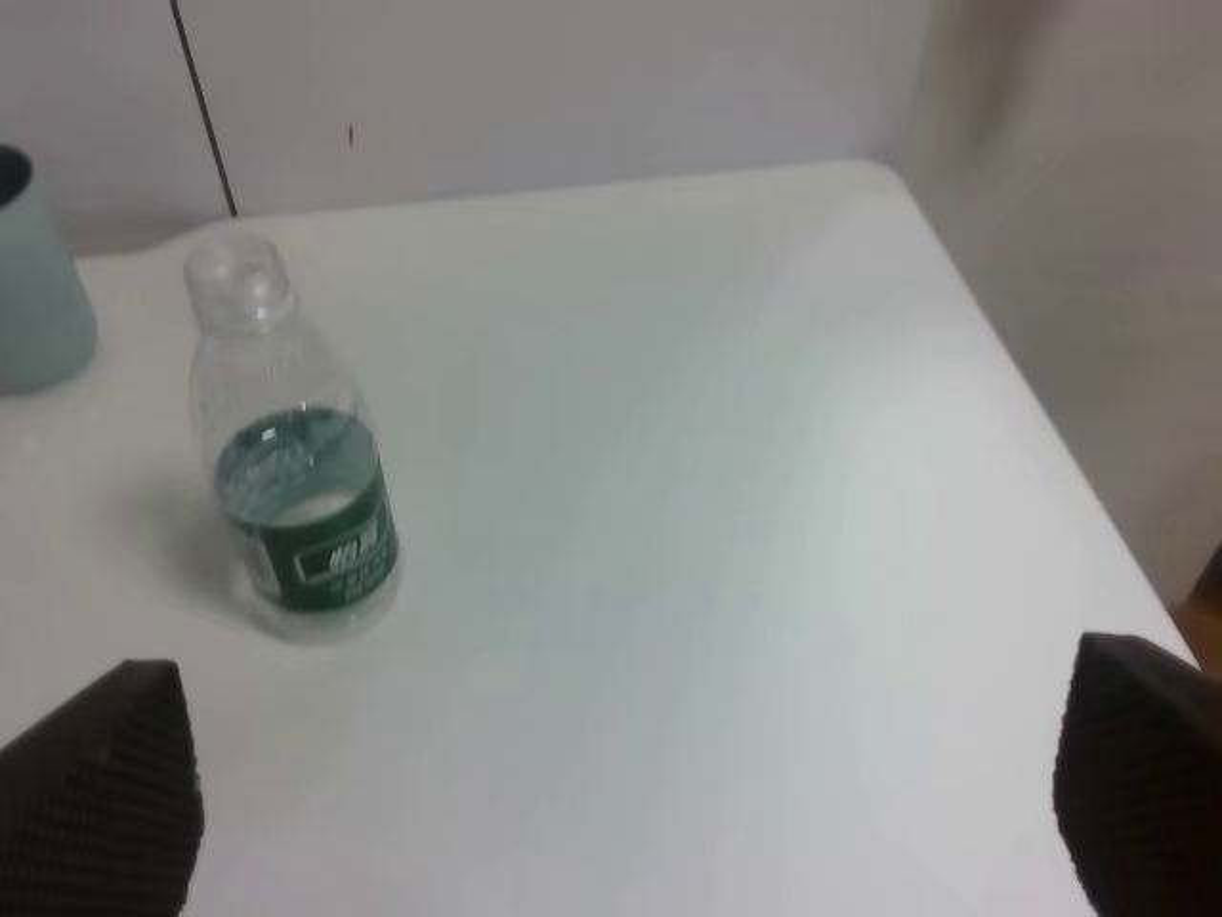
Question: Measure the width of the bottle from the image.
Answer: 50 mm

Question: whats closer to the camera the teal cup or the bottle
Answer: the bottle

